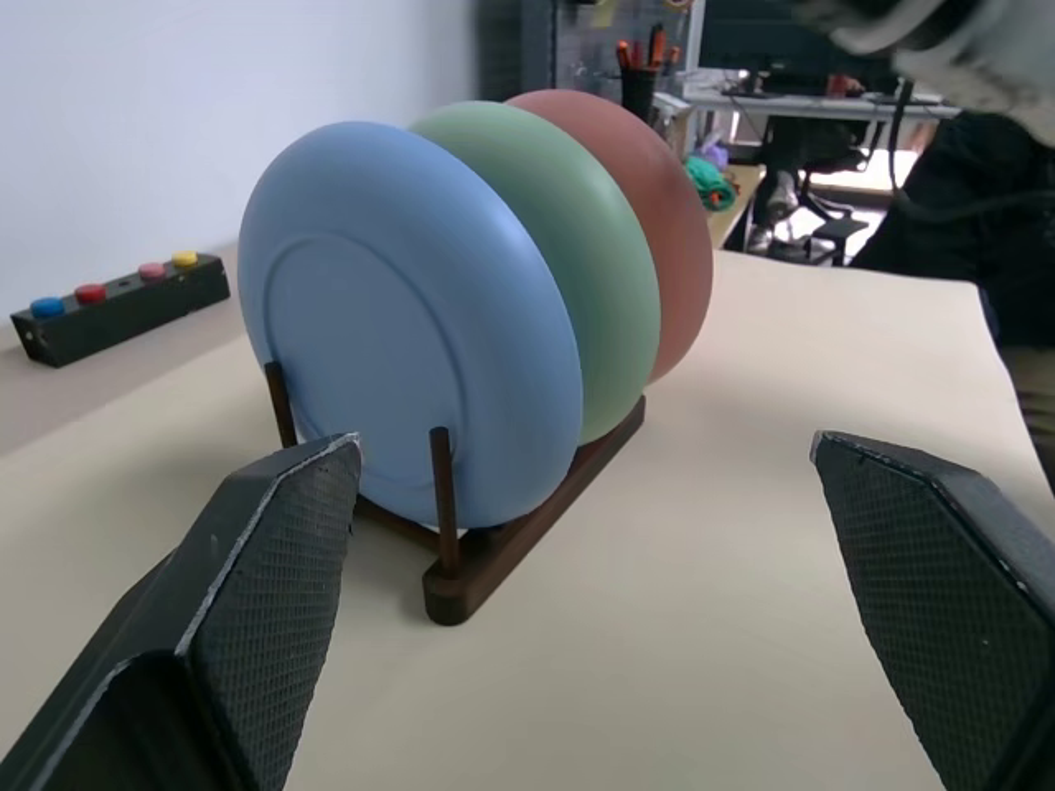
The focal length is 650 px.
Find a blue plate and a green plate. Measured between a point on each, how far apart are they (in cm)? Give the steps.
Blue plate: at (401, 295), depth ≈ 25.4 cm
Green plate: at (562, 193), depth ≈ 27.3 cm
Difference in the image plane ≈ 7.9 cm
Depth difference = 27.3 − 25.4 = 1.9 cm
Distance = √(difference in the image plane² + depth difference²) = √(7.9² + 1.9²) = 8.1 cm
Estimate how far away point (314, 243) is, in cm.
26.7
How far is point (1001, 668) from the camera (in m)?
0.063
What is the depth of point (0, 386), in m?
0.481
